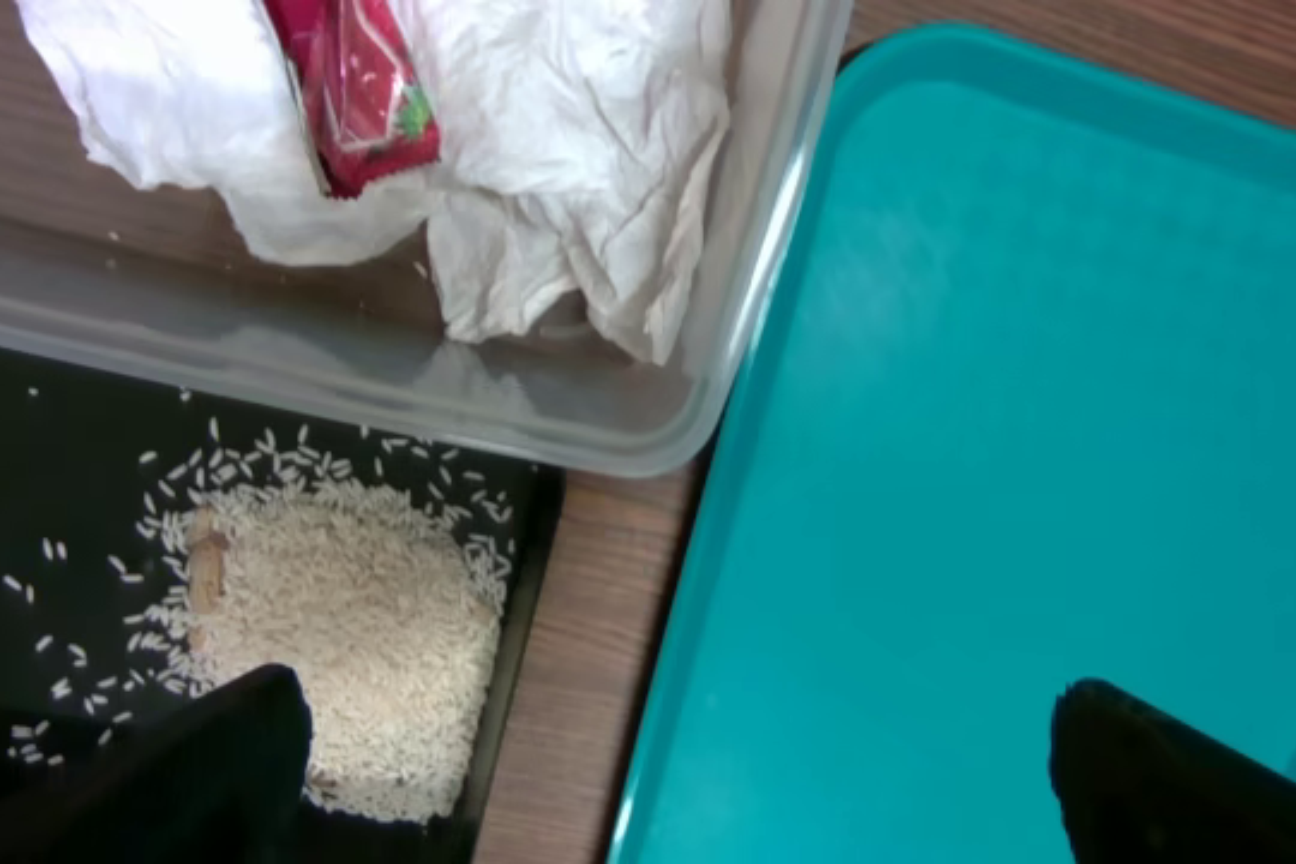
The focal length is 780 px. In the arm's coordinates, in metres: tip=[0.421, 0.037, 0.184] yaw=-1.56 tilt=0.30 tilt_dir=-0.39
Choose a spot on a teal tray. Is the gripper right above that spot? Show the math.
Teal tray: pixel (1083, 457)
Going straight down, the gripper lands at: (617, 435)
Error right in the picture ≈ 0.178 m
Error up in the picture ≈ -0.010 m
Picture right, in the arm's axes = (cos(yaw), sin(yaw)) = (cos(-1.56), sin(-1.56)) = (0.011, -1.000)
Picture up, in the arm's axes = (-sin(yaw), cos(yaw)) = (1.000, 0.011)
Move = error right × picture right + error up × picture up = 0.178 × (0.011, -1.000) + (-0.010) × (1.000, 0.011) = (-0.008, -0.178) m
New position = tip + move = (0.421, 0.037) + (-0.008, -0.178) = (0.413, -0.141) m
Distance to move = √((-0.008)² + (-0.178)²) = 0.178 m
Lined up (within 0.02 m)? 0.178 ≥ 0.02, so no
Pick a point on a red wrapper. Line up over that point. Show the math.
Red wrapper: pixel (370, 121)
Going straight down, the gripper lands at: (617, 435)
Error right in the picture ≈ -0.071 m
Error up in the picture ≈ 0.097 m
Picture right, in the arm's axes = (cos(yaw), sin(yaw)) = (cos(-1.56), sin(-1.56)) = (0.011, -1.000)
Picture up, in the arm's axes = (-sin(yaw), cos(yaw)) = (1.000, 0.011)
Move = error right × picture right + error up × picture up = -0.071 × (0.011, -1.000) + 0.097 × (1.000, 0.011) = (0.096, 0.072) m
New position = tip + move = (0.421, 0.037) + (0.096, 0.072) = (0.517, 0.109) m
Distance to move = √(0.096² + 0.072²) = 0.120 m
Lined up already (within 0.02 m)? 0.120 ≥ 0.02, so no
